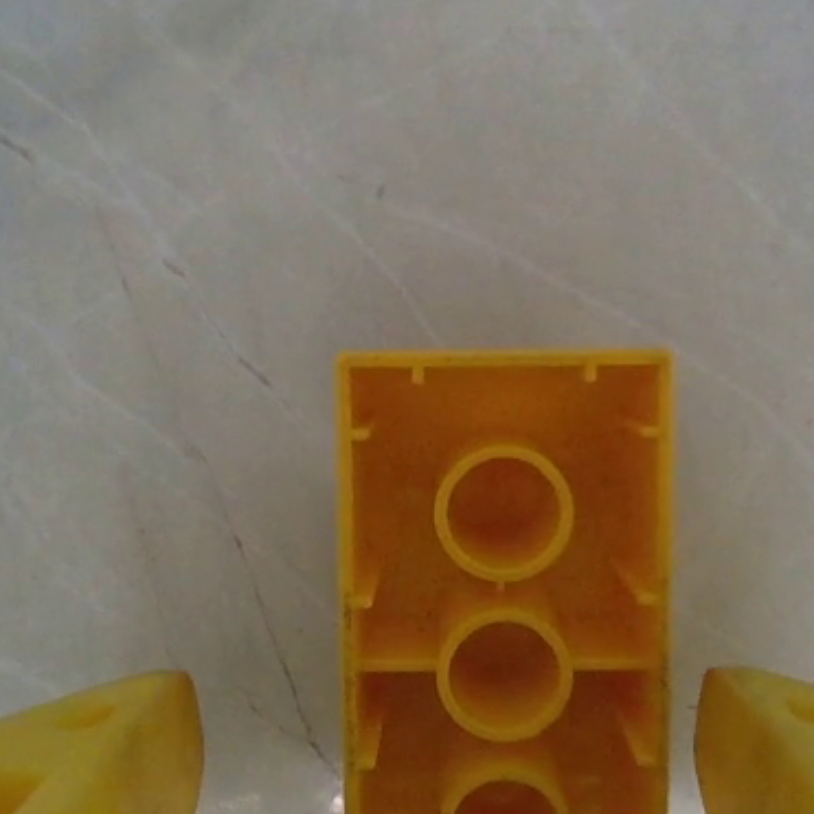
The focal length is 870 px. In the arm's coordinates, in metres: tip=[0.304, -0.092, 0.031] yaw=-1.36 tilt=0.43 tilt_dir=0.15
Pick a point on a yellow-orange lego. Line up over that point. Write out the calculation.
Yellow-orange lego: at (501, 630)
Spot straight below the gripper: (446, 717)
Offset right in the image ≈ 0.006 m
Offset up in the image ≈ 0.010 m
Image right, in the arm's axes = (cos(yaw), sin(yaw)) = (cos(-1.36), sin(-1.36)) = (0.209, -0.978)
Image up, in the arm's axes = (-sin(yaw), cos(yaw)) = (0.978, 0.209)
Move = offset right * image right + offset up * image up = 0.006 * (0.209, -0.978) + 0.010 * (0.978, 0.209) = (0.011, -0.004) m
New position = tip + move = (0.304, -0.092) + (0.011, -0.004) = (0.315, -0.096) m
Distance to move = sqrt(0.011^2 + (-0.004)^2) = 0.012 m
Lined up to begin with (within 0.02 m)? 0.012 < 0.02, so yes
